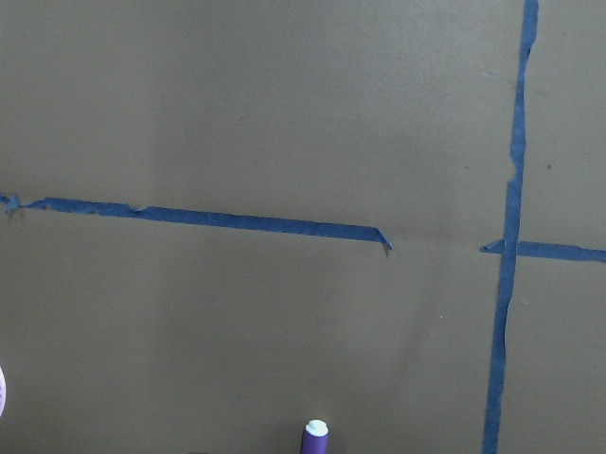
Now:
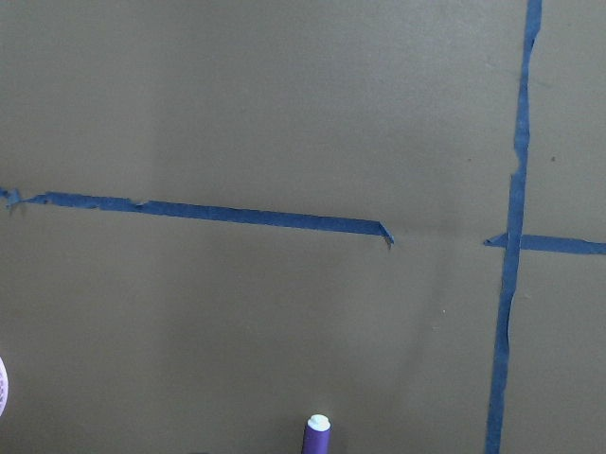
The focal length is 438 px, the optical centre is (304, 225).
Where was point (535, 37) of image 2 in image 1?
[531, 46]
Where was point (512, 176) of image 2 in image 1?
[508, 183]
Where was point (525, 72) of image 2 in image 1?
[521, 80]
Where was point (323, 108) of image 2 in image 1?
[321, 115]
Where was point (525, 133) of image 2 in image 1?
[522, 141]
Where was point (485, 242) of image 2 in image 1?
[482, 249]
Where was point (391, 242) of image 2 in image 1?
[389, 248]
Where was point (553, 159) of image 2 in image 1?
[549, 166]
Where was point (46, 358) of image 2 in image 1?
[45, 364]
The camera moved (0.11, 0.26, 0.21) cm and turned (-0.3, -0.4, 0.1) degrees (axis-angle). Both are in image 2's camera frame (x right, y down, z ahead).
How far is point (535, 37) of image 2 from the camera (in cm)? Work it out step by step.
Match in image 1: (531, 46)
Lens distortion: small
With the camera's turn undone = (531, 46) rotated by (0.3, 0.4, -0.1) degrees = (535, 42)
Disparity in y = 42 - 37 = 5 px, too small to triangulate
Estimated depth ≈ 30.2 cm
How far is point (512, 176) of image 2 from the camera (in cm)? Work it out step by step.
Match in image 1: (508, 183)
Lens distortion: small
With the camera's turn undone = (508, 183) rotated by (0.3, 0.4, -0.1) degrees = (512, 180)
Disparity in y = 180 - 176 = 4 px, too small to triangulate
Estimated depth ≈ 30.1 cm
